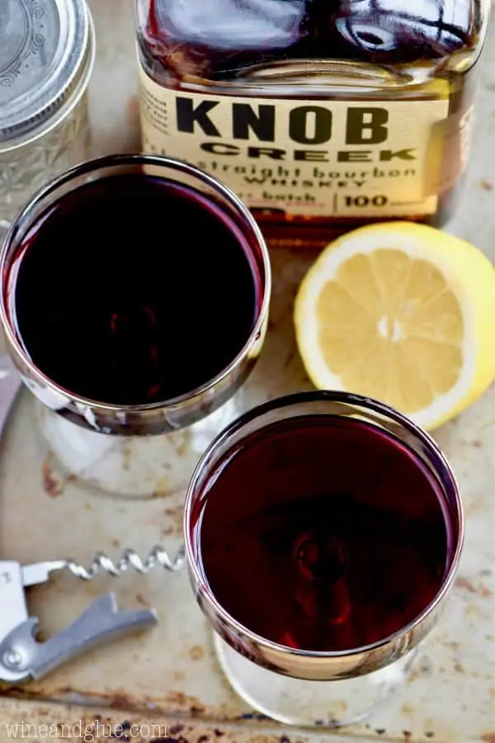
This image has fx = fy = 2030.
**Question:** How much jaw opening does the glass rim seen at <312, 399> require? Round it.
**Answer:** 8 centimeters.

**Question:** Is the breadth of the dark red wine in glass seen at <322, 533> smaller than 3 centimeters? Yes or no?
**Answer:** No.

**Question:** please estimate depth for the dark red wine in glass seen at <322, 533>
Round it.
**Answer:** 60 centimeters.

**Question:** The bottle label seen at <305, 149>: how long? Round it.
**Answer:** 9 centimeters.

